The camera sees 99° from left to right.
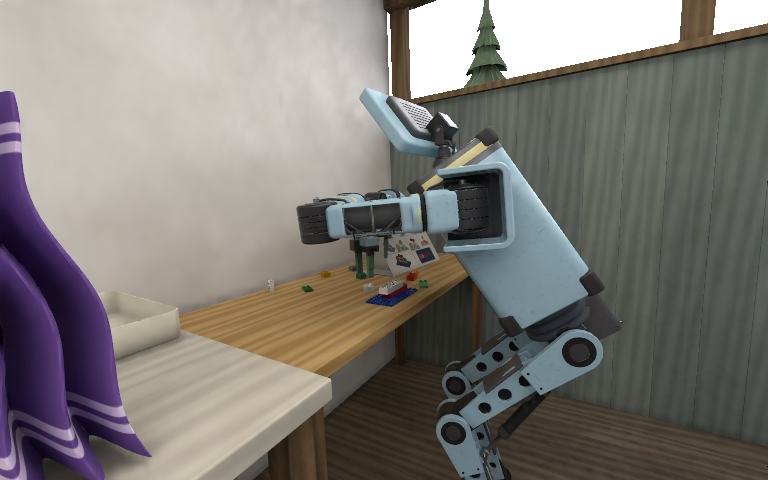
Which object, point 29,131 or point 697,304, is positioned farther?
point 697,304

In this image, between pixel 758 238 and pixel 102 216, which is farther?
pixel 758 238

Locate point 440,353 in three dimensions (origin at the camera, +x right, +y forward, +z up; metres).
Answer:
(0.358, 2.074, -0.720)

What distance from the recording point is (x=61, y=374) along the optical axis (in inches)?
12.12

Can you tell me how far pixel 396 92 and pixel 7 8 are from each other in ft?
5.431

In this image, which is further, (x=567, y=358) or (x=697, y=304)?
(x=697, y=304)

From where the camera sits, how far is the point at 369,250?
3.403 feet

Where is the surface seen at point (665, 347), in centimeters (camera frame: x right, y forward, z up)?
(127.4, 148.0, -48.7)

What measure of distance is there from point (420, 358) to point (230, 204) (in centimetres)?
156.0

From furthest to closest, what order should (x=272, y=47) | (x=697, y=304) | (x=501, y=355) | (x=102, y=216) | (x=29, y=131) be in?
(x=697, y=304) > (x=272, y=47) > (x=501, y=355) > (x=102, y=216) > (x=29, y=131)

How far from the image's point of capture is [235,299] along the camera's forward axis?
1135 millimetres

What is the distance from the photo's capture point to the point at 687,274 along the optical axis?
1410 millimetres

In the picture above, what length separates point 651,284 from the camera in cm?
147.8

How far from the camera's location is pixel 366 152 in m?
1.862

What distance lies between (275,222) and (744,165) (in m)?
1.868

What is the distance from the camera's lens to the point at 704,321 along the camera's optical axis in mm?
1400

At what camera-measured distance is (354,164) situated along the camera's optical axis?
176.9 cm

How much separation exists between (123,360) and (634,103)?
1.952 meters

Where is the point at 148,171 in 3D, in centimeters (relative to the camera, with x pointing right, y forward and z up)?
(-67.4, 93.5, 19.6)

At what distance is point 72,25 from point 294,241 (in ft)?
2.940

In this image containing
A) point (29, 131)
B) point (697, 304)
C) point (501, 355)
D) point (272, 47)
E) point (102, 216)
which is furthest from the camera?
point (697, 304)

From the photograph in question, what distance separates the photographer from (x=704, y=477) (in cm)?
121.4

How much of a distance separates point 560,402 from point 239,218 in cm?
176.7
